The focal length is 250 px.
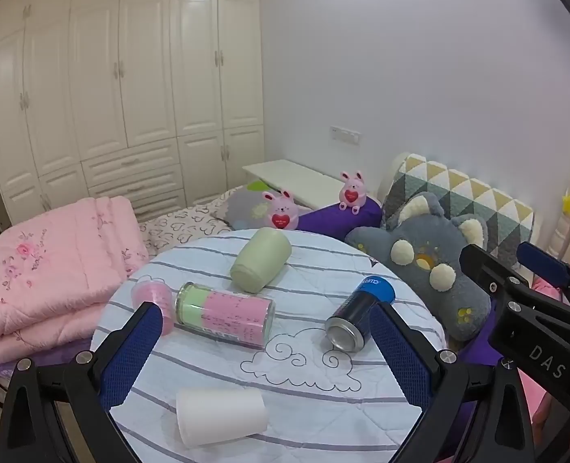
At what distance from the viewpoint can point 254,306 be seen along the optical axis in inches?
12.32

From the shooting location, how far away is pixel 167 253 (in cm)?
49.5

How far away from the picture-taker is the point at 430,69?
0.84 metres

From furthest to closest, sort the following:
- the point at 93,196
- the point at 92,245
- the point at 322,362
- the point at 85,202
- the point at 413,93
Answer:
the point at 93,196 > the point at 85,202 > the point at 413,93 > the point at 92,245 > the point at 322,362

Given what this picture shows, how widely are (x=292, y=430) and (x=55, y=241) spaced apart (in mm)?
1172

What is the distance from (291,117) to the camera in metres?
1.78

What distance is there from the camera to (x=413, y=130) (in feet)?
3.46

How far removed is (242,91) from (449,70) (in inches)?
63.73

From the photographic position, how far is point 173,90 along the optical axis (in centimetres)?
153.1

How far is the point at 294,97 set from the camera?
1.67 metres

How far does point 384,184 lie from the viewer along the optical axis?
1.06 m

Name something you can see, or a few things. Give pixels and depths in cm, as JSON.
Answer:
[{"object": "pink cup", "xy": [157, 291], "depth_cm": 33.4}, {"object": "green cup", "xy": [262, 259], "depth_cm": 40.9}, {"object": "round table", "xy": [310, 423], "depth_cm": 22.6}, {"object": "white cup", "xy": [221, 415], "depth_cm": 18.5}, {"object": "grey plush", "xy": [428, 265], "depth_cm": 75.7}, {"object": "pink quilt", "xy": [50, 273], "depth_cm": 59.9}]

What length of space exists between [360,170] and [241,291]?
4.039 ft

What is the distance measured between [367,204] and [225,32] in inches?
69.40

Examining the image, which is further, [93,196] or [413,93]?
[93,196]

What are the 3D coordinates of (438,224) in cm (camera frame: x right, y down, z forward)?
(54.6, -2.4, 76.9)

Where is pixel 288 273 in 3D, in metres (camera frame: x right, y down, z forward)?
(0.006, 0.078, 0.462)

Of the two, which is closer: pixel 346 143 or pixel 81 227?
pixel 81 227
